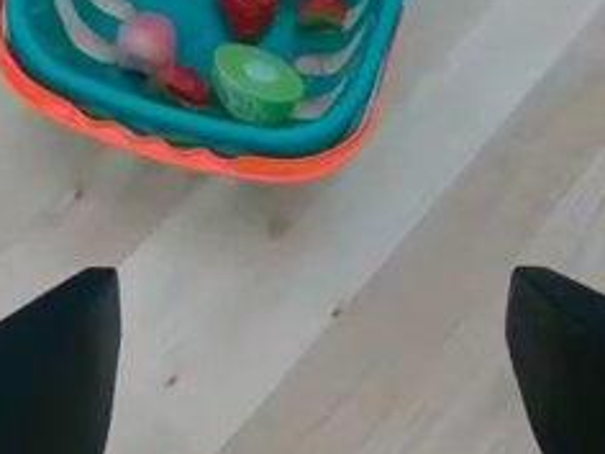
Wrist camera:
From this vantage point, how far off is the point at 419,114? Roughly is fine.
44 centimeters
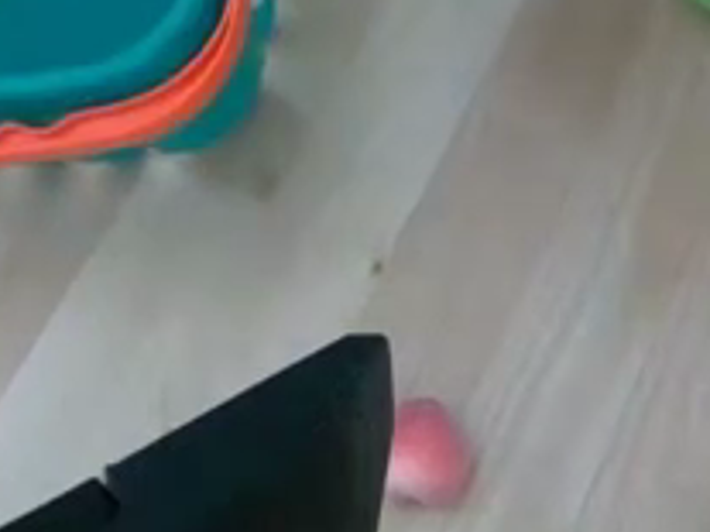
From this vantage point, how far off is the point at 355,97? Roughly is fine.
41 centimeters
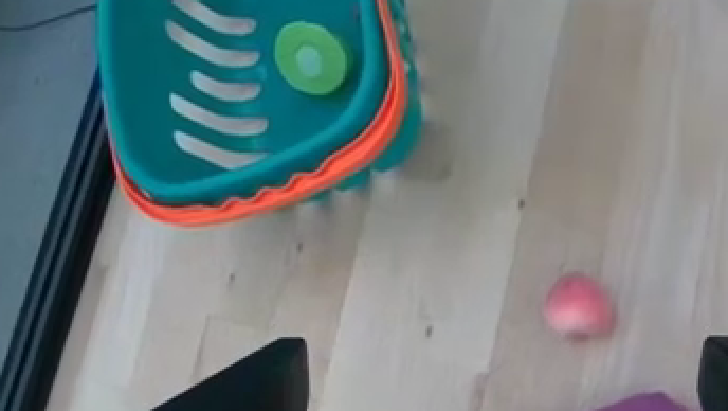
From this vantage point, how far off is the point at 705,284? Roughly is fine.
31 centimeters
